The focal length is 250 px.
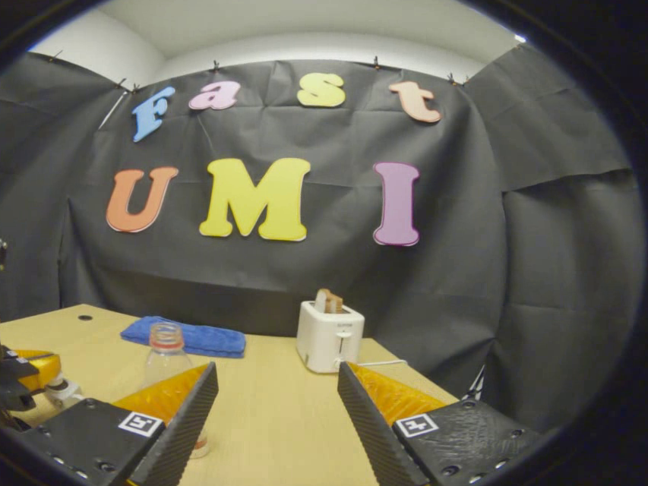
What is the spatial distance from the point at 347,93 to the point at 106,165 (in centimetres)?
119.1

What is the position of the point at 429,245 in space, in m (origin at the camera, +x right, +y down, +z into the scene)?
(0.337, 0.005, 0.728)

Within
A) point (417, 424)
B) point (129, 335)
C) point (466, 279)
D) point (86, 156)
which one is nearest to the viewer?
point (417, 424)

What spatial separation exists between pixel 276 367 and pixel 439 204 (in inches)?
28.32

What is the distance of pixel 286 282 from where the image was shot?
29.01 inches

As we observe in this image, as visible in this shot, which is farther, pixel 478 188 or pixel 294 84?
pixel 294 84

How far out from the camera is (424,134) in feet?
2.539

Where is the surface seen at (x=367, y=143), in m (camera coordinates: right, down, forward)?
(0.166, -0.401, 0.801)

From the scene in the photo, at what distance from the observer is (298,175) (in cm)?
78.6

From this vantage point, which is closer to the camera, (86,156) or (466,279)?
(466,279)

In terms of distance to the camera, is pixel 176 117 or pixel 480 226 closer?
pixel 480 226

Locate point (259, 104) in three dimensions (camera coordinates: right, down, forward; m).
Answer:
(-0.237, -0.667, 0.850)

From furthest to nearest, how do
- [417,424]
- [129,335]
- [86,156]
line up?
[86,156], [129,335], [417,424]

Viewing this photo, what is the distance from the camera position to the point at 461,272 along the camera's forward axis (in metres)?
0.698

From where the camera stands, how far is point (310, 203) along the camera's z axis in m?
0.769

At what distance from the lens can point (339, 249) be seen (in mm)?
745

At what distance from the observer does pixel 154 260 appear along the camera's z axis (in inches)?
28.46

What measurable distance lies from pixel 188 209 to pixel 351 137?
2.135 feet

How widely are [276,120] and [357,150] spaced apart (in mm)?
345

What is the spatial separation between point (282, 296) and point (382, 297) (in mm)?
317

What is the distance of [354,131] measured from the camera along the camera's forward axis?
818 mm

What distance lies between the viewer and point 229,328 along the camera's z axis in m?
0.721

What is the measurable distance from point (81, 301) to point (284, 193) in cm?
108.4
